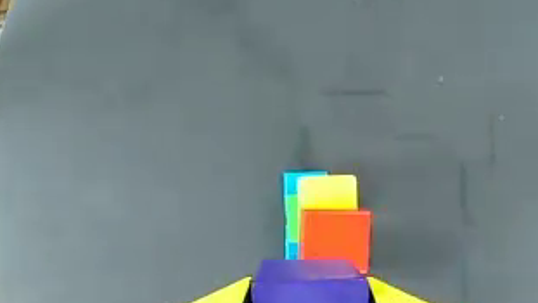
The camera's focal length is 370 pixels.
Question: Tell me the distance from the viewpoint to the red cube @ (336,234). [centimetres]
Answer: 18.7 centimeters.

